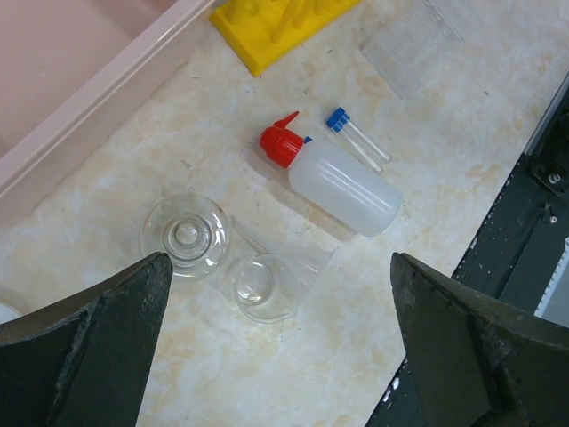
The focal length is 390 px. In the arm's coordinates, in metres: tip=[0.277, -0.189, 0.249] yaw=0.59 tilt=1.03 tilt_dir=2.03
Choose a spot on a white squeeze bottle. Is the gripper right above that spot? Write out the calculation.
White squeeze bottle: pixel (329, 177)
Spot straight below the gripper: (229, 268)
Offset right in the picture ≈ 0.088 m
Offset up in the picture ≈ 0.085 m
Picture right, in the arm's axes = (cos(yaw), sin(yaw)) = (cos(0.59), sin(0.59)) = (0.831, 0.556)
Picture up, in the arm's axes = (-sin(yaw), cos(yaw)) = (-0.556, 0.831)
Move = offset right · picture right + offset up · picture up = 0.088 · (0.831, 0.556) + 0.085 · (-0.556, 0.831) = (0.026, 0.120) m
New position = tip + move = (0.277, -0.189) + (0.026, 0.120) = (0.303, -0.069) m
Length of the move = √(0.026² + 0.120²) = 0.123 m
Lined up (within 0.02 m)? 0.123 ≥ 0.02, so no
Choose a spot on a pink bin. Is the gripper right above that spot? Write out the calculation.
Pink bin: pixel (28, 73)
Spot straight below the gripper: (229, 268)
Offset right in the picture ≈ -0.190 m
Offset up in the picture ≈ 0.175 m
Picture right, in the arm's axes = (cos(yaw), sin(yaw)) = (cos(0.59), sin(0.59)) = (0.831, 0.556)
Picture up, in the arm's axes = (-sin(yaw), cos(yaw)) = (-0.556, 0.831)
Move = offset right · picture right + offset up · picture up = -0.190 · (0.831, 0.556) + 0.175 · (-0.556, 0.831) = (-0.255, 0.040) m
New position = tip + move = (0.277, -0.189) + (-0.255, 0.040) = (0.022, -0.149) m
Length of the move = √((-0.255)² + 0.040²) = 0.258 m
Lined up (within 0.02 m)? 0.258 ≥ 0.02, so no
